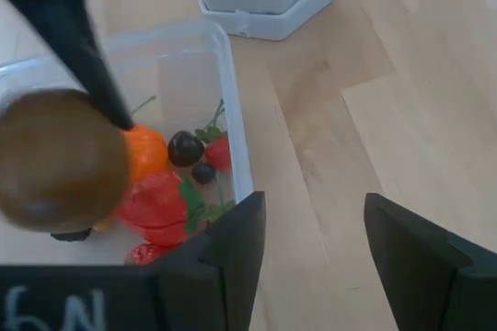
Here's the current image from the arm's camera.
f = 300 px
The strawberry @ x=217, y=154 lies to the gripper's left.
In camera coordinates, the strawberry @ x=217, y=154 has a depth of 20 cm.
